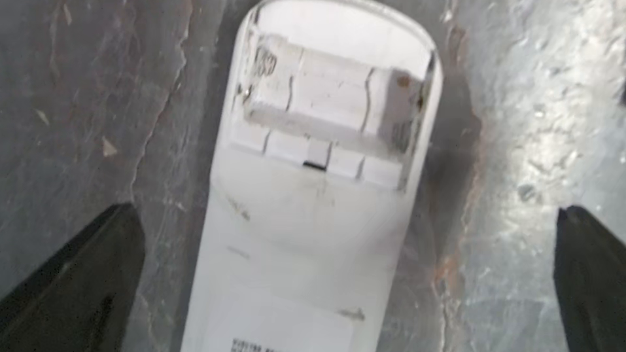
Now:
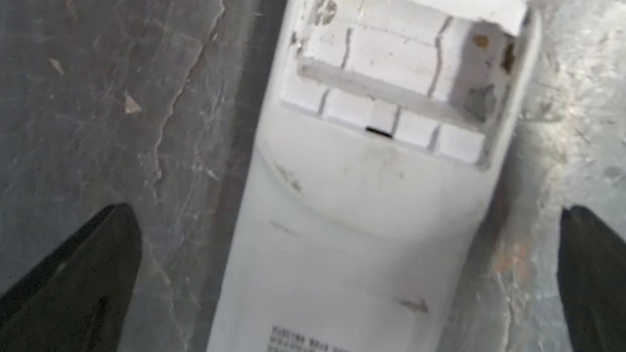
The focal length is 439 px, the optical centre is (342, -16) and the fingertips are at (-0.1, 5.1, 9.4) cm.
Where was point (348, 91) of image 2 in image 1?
[287, 132]
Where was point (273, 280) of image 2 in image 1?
[232, 298]
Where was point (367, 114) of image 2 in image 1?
[304, 151]
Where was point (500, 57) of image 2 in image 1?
[417, 96]
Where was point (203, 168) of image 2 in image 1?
[173, 201]
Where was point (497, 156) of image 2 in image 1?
[411, 183]
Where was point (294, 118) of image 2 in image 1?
[242, 157]
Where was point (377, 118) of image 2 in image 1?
[313, 154]
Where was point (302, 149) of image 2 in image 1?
[249, 184]
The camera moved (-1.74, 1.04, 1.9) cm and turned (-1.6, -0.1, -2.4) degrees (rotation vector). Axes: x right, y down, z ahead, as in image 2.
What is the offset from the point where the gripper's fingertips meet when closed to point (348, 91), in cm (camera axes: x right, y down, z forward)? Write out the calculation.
In image 1: (287, 132)
Lens distortion: small
Corrected for the turn = (287, 132) rotated by (1.6, 0.1, 2.4) degrees = (282, 116)
Parallax in x = 282 - 348 = -66 px
Pixels from centre = 282 - 342 = -60 px
Depth = (focal length * move right - pixels from centre * move ahead) / parallax = (439 * (-1.74) - (-60) * 1.9) / (-66) = (-763.86 - (-114)) / (-66) = -649.86 / (-66) = 9.8 cm
Right of the camera: about 0.2 cm
Down from the camera: about 2.2 cm
Offset = (right, down, depth) - fingertips = (0.2, 2.2, 9.8) - (-0.1, 5.1, 9.4) = (0.3, -2.9, 0.4) cm
Between the fingers? no
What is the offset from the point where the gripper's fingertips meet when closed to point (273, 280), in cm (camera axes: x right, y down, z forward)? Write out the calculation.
In image 1: (232, 298)
Lens distortion: small
Corrected for the turn = (232, 298) rotated by (1.6, 0.1, 2.4) degrees = (222, 275)
Parallax in x = 222 - 273 = -51 px
Pixels from centre = 222 - 342 = -120 px
Depth = (focal length * move right - pixels from centre * move ahead) / parallax = (439 * (-1.74) - (-120) * 1.9) / (-51) = (-763.86 - (-228)) / (-51) = -535.86 / (-51) = 10.5 cm
Right of the camera: about -1.7 cm
Down from the camera: about 6.6 cm
Offset = (right, down, depth) - fingertips = (-1.7, 6.6, 10.5) - (-0.1, 5.1, 9.4) = (-1.6, 1.5, 1.1) cm
Between the fingers? no
